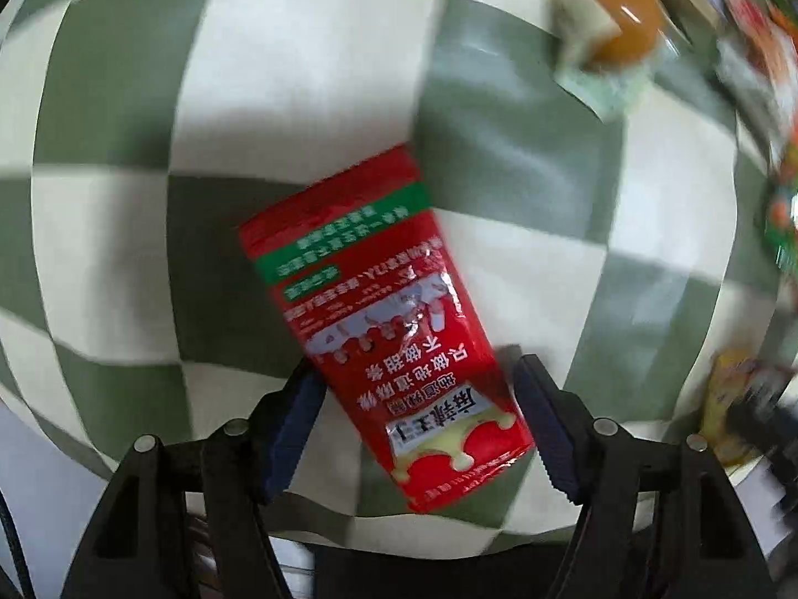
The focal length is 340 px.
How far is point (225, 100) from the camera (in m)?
0.09
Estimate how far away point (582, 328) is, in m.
0.12
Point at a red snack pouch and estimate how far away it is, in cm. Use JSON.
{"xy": [352, 259], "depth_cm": 9.2}
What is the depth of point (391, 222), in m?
0.09
